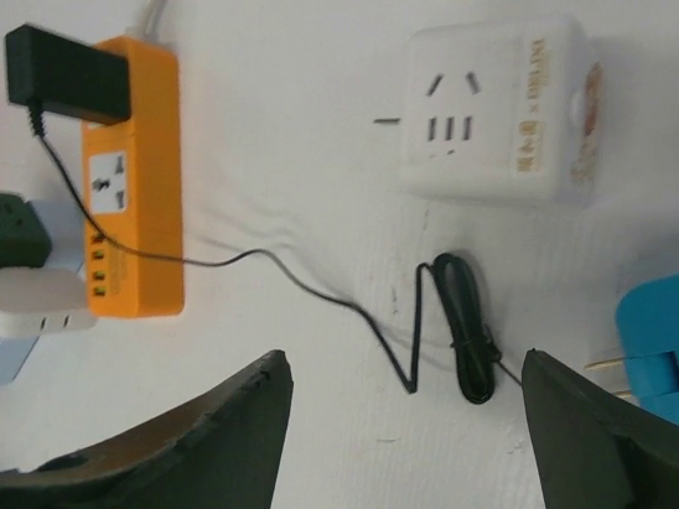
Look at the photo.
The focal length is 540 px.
Query: To move the white socket block at pixel 506,78 onto the spot of the black adapter by the shortest path, which way does it go in the image, left or right?
Result: left
Query: Someone behind the camera is looking at the white socket block at pixel 506,78. Which way should they turn their head to see the black adapter, right or left?
Result: left
